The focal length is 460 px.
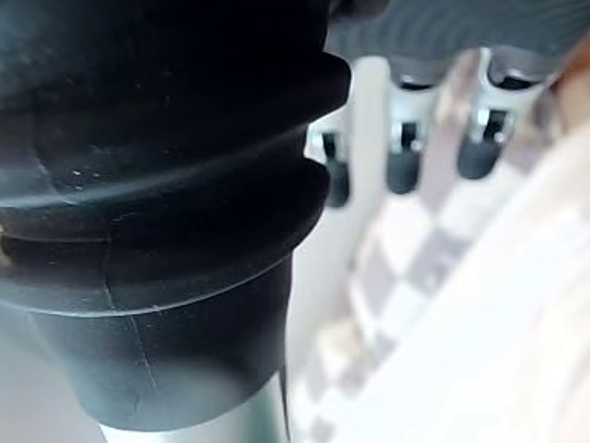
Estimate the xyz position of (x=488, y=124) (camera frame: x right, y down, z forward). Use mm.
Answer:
(66, -33, 152)

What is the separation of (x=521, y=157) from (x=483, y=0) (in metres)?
0.613

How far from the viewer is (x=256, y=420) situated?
0.257ft

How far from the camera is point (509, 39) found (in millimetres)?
99

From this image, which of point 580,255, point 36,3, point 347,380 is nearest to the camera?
point 36,3

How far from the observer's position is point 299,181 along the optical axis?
2.72 inches

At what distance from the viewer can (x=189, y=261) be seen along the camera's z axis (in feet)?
0.196

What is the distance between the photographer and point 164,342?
0.231 ft

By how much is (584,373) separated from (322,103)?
29.4cm

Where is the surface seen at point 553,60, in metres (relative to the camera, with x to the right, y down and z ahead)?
(0.062, -0.039, 0.106)

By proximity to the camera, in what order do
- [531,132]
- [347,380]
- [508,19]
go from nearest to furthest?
[508,19] < [531,132] < [347,380]

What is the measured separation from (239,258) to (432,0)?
2.55 inches

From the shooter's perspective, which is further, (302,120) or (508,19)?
(508,19)

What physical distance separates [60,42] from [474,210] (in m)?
0.695

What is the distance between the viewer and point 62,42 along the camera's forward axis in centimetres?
5.1

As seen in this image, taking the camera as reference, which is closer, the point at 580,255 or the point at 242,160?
the point at 242,160

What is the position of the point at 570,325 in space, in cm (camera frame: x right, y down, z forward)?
(19.7, 7.5, 31.2)

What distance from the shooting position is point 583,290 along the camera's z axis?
1.082 ft

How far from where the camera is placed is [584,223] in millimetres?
383

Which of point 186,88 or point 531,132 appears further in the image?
point 531,132

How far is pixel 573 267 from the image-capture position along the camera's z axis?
1.178 feet

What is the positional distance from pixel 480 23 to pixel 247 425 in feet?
0.297

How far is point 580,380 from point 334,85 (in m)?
0.292
